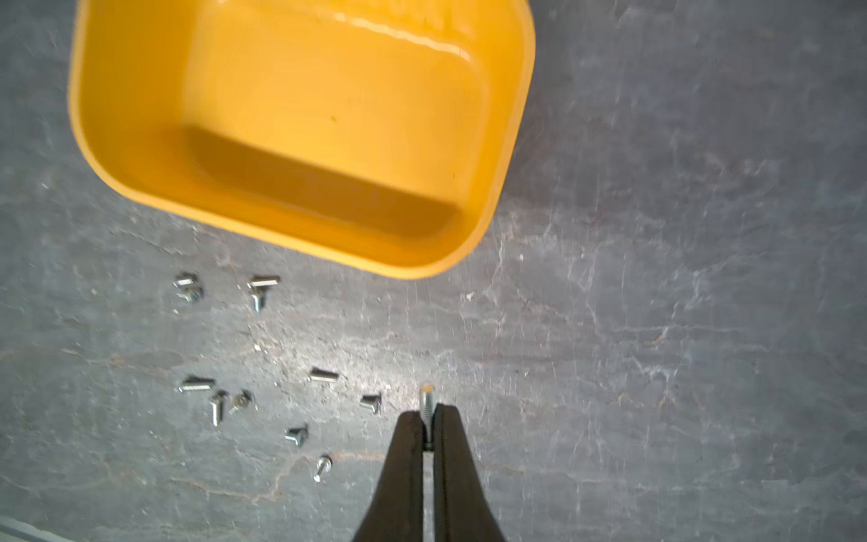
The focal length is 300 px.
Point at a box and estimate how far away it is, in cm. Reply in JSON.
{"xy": [140, 141], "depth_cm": 19.9}
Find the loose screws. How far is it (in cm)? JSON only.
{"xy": [324, 375], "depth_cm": 24.6}
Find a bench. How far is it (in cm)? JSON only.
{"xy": [657, 328], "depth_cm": 23.4}
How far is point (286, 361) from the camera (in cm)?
24.7
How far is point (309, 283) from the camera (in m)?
0.241
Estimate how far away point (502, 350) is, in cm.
24.0
